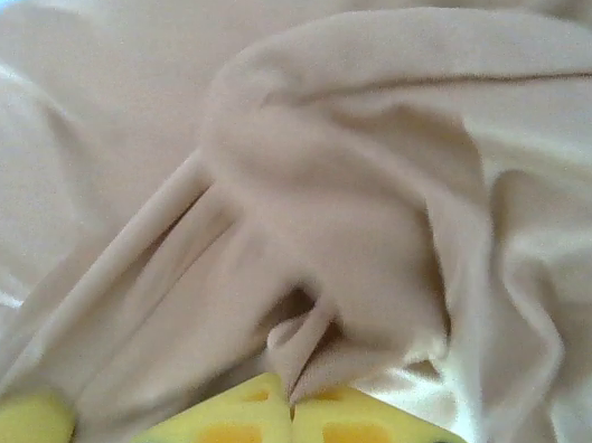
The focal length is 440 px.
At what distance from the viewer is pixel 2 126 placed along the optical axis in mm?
245

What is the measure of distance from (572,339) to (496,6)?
96 millimetres

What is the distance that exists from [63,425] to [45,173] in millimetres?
163

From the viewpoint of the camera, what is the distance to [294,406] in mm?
74

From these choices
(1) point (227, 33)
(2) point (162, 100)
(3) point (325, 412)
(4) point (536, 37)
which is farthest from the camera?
(2) point (162, 100)

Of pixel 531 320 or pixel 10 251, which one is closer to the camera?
pixel 531 320

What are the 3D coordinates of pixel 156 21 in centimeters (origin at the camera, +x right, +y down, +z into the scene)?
(-5.6, -8.0, 17.6)

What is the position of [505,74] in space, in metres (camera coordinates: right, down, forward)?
(0.054, -0.038, 0.115)

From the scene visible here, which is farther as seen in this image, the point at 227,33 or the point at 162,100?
the point at 162,100

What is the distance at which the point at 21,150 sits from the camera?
242 millimetres

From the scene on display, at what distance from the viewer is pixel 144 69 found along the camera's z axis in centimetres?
18.6

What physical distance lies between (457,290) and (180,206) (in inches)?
3.26

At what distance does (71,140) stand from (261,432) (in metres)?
0.20

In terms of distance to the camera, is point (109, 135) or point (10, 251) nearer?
point (109, 135)

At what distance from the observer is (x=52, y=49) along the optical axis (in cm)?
20.9

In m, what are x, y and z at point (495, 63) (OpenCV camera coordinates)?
(0.052, -0.041, 0.116)

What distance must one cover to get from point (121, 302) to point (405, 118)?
9.6 centimetres

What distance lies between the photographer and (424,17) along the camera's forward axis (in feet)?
0.40

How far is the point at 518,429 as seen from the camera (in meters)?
0.13

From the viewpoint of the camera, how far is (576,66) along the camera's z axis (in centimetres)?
11.1

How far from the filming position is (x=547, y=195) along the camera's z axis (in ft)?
0.39

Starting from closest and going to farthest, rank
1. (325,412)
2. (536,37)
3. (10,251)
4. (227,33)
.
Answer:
(325,412) → (536,37) → (227,33) → (10,251)
